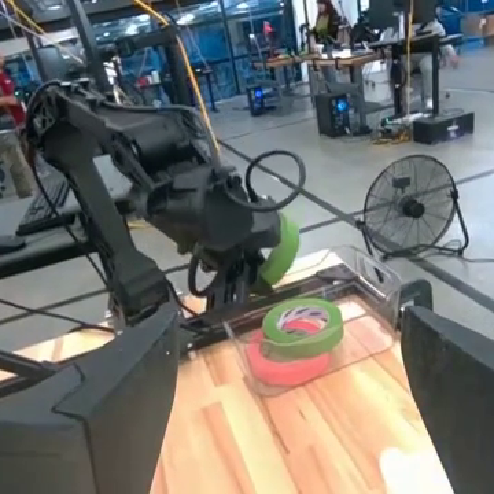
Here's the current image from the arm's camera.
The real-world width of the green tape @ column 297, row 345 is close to 11.0cm.
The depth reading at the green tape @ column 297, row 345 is 62.3cm.
